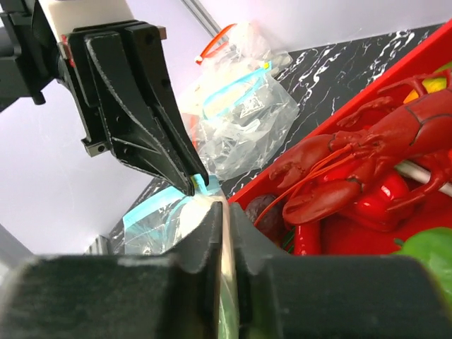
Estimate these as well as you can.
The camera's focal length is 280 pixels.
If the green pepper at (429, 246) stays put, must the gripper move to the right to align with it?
Yes.
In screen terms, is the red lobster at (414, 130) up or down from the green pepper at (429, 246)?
Up.
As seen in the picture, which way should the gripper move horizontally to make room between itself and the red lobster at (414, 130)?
Left.
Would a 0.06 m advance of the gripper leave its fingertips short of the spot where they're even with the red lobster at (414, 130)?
Yes.
